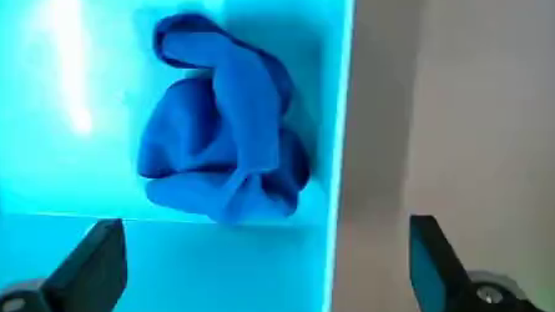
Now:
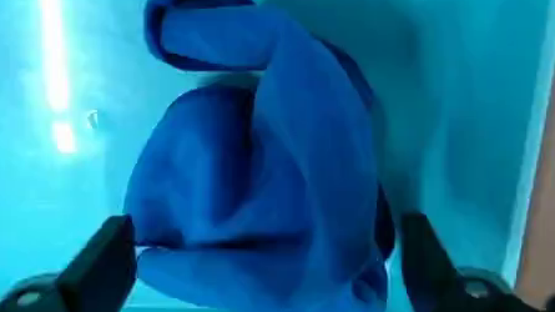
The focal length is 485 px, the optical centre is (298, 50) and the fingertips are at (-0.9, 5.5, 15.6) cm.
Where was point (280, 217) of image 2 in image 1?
[226, 152]
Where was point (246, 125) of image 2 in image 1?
[212, 99]
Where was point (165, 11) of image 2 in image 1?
[164, 35]
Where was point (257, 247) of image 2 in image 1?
[215, 170]
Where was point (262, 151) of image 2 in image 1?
[220, 114]
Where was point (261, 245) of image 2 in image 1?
[217, 169]
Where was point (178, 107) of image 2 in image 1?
[172, 90]
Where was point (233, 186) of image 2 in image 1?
[204, 134]
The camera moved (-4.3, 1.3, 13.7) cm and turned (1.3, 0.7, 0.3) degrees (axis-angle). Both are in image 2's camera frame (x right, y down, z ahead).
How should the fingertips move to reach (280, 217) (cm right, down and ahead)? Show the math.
Match in image 1: (226, 152)
Lens distortion: small
Without the rotation = (226, 152) rotated by (-1.3, -0.7, -0.3) degrees = (220, 164)
Disparity in x = 220 - 280 = -60 px
Pixels from centre = 220 - 298 = -78 px
Depth = (focal length × move right - pixels from centre × move ahead) / disparity = (485 × (-4.3) - (-78) × 13.7) / (-60) = (-2085.5 - (-1068.6)) / (-60) = -1016.9 / (-60) = 16.9 cm
Right of the camera = (x - centre x) × depth / focal length = (280 - 298) × 16.9 / 485 = -0.6 cm
Down from the camera = (y - centre y) × depth / focal length = (217 - 50) × 16.9 / 485 = 5.8 cm
Offset = (right, down, depth) - fingertips = (-0.6, 5.8, 16.9) - (-0.9, 5.5, 15.6) = (0.3, 0.3, 1.3) cm
Would the fingertips close on that exact spot? maybe
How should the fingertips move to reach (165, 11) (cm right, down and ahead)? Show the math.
Match in image 1: (164, 35)
Lens distortion: small
Without the rotation = (164, 35) rotated by (-1.3, -0.7, -0.3) degrees = (158, 47)
Disparity in y = 47 - 11 = 36 px
Pixels from centre = 47 - 50 = -3 px
Depth = (focal length × move down - pixels from centre × move ahead) / disparity = (485 × 1.3 - (-3) × 13.7) / 36 = (630.5 - (-41.1)) / 36 = 671.6 / 36 = 18.7 cm
Right of the camera = (x - centre x) × depth / focal length = (165 - 298) × 18.7 / 485 = -5.1 cm
Down from the camera = (y - centre y) × depth / focal length = (11 - 50) × 18.7 / 485 = -1.5 cm
Offset = (right, down, depth) - fingertips = (-5.1, -1.5, 18.7) - (-0.9, 5.5, 15.6) = (-4.2, -7.0, 3.1) cm
Would the fingertips close on that exact spot? no
